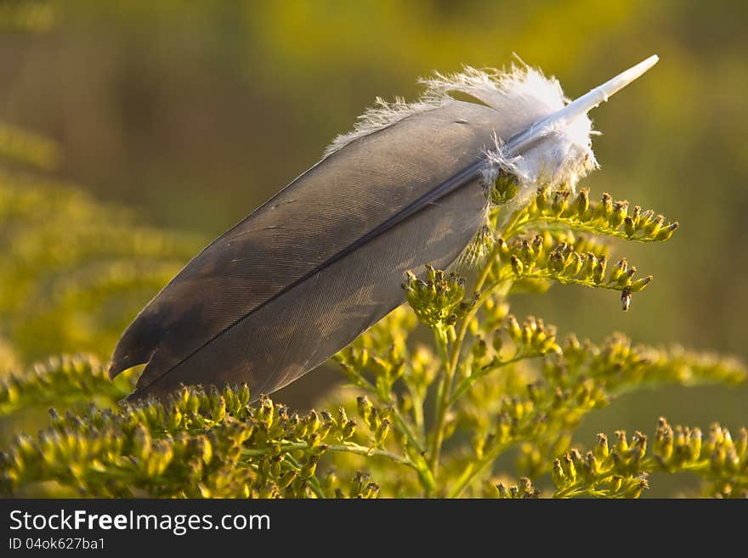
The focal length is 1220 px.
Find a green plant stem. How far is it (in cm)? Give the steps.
Pixel: (452, 367)
Opposite edges: (433, 476), (495, 246)
Size in the image = √((495 − 433)² + (476 − 246)²) = 238 px
Actual size ≈ 6.5 cm
Depth = focal length × actual size ÷ size in the image = 1220 × 6.5 ÷ 238 = 33.3 cm
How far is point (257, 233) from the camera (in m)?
0.324
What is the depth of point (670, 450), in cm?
31.1
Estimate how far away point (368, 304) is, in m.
0.316
